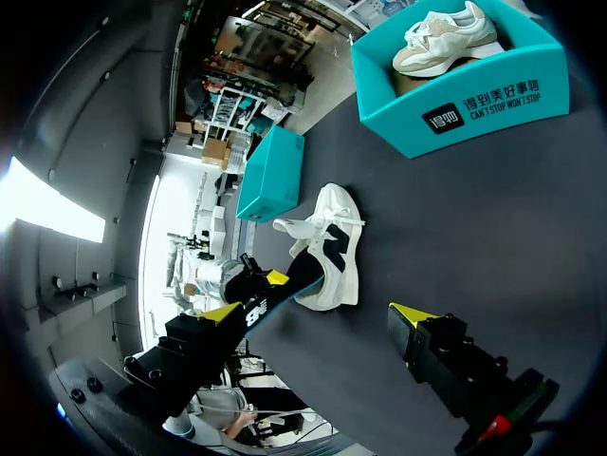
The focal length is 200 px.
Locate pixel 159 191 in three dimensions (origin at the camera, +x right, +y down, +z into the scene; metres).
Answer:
(-3.817, -1.037, 3.666)

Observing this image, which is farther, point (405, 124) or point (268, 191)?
point (268, 191)

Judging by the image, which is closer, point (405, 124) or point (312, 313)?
point (405, 124)

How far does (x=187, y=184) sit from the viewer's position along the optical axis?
4.039m

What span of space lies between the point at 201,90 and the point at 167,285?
3.075 meters

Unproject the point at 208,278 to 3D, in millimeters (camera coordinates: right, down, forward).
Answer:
(-312, 129, 504)

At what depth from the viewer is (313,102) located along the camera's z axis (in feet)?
8.474

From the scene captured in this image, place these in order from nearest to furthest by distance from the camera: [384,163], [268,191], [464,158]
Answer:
[464,158], [384,163], [268,191]

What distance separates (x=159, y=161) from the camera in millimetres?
3624

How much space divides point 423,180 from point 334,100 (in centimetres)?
240.7

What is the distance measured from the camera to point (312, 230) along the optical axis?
15.46 inches

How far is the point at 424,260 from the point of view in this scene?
0.291 metres

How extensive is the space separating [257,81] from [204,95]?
96.7 cm

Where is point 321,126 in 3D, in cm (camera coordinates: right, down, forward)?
(1.9, -38.4, 64.2)

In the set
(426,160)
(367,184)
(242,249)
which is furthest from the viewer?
(242,249)

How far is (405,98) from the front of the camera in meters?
0.195

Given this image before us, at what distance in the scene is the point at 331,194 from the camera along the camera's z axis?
439 millimetres

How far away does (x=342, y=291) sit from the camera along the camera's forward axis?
383 millimetres

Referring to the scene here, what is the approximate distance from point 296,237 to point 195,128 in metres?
5.076

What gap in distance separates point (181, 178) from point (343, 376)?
17.201ft

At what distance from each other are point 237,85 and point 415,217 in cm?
343.5

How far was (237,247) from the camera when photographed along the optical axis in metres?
1.437

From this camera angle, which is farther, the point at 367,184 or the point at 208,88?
the point at 208,88
